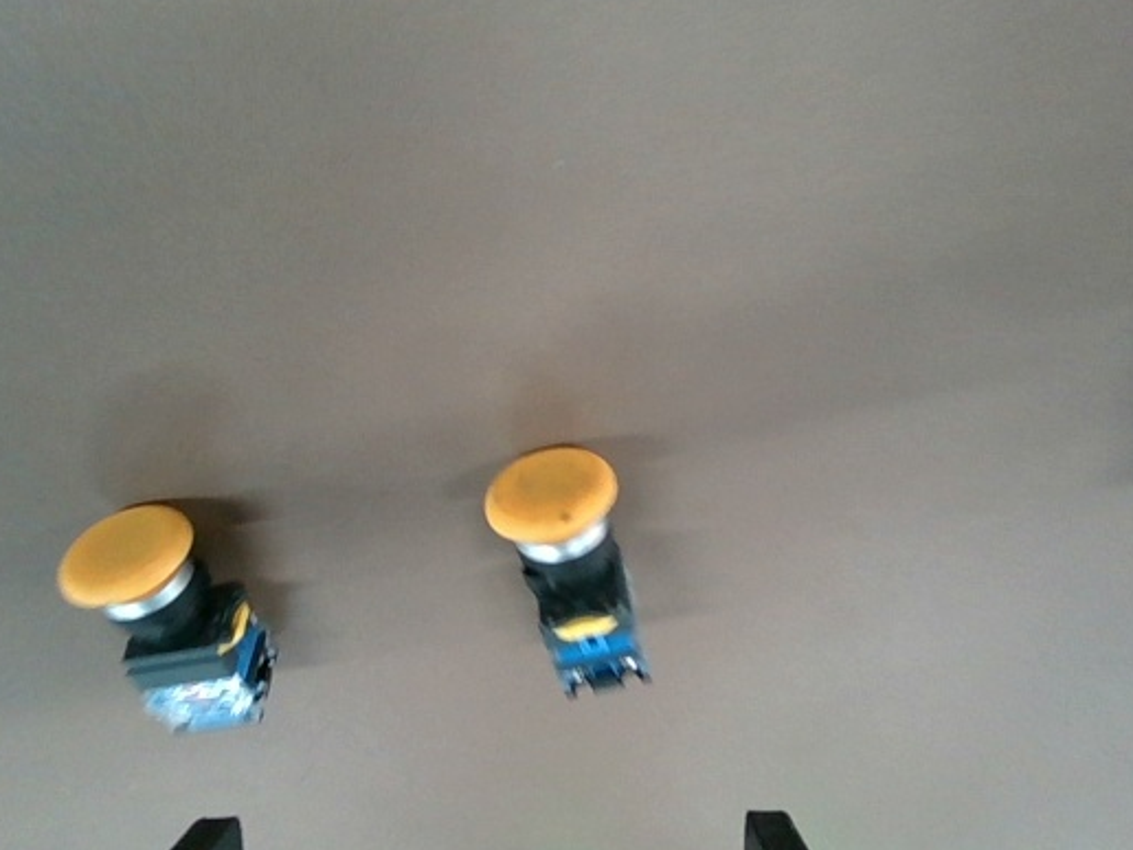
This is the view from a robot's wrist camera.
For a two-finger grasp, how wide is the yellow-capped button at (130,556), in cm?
About 4.0 centimetres
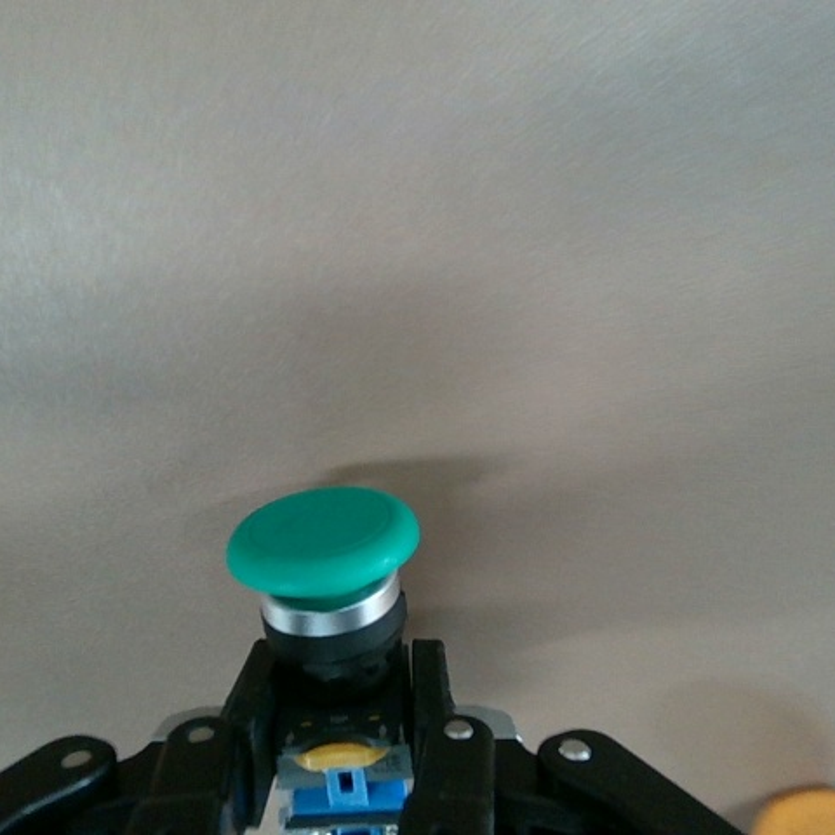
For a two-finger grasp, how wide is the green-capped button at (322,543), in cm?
About 3.7 centimetres
